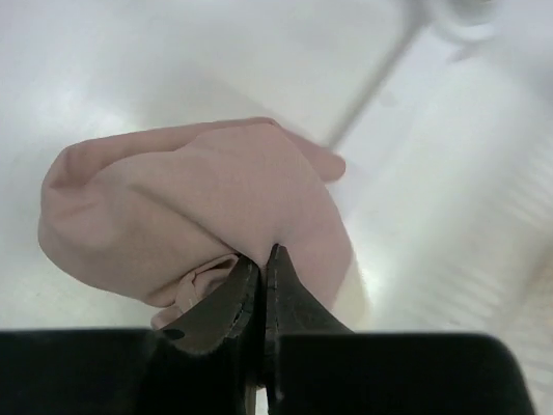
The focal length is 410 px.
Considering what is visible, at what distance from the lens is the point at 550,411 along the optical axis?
0.656 feet

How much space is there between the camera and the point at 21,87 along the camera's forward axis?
0.747 ft

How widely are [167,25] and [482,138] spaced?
8.49 inches

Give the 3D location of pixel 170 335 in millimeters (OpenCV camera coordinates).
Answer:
(-19, 23, 74)

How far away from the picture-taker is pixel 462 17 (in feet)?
0.835

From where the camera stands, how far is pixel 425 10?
27.0cm

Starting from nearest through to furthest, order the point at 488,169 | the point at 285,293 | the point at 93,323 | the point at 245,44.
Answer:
1. the point at 285,293
2. the point at 93,323
3. the point at 245,44
4. the point at 488,169

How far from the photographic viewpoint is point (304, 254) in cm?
16.2

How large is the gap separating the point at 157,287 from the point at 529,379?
0.717ft

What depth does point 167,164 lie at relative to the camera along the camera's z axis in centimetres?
15.1

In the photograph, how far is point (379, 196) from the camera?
0.783 feet

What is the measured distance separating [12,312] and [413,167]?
25.0 centimetres

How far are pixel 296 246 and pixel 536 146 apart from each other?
0.220 m

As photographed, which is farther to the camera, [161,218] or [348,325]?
[348,325]

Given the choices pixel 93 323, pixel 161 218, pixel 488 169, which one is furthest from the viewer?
pixel 488 169

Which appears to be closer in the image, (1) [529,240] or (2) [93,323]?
(2) [93,323]

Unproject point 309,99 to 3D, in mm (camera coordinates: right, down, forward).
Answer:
(21, -67, 255)

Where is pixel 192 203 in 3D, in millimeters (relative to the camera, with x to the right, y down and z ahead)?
(-29, -1, 142)

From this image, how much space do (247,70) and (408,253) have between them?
15.3 cm

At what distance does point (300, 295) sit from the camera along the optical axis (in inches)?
3.82

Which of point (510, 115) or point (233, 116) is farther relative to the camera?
point (510, 115)

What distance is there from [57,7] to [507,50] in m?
0.290

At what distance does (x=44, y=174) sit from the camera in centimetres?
22.8
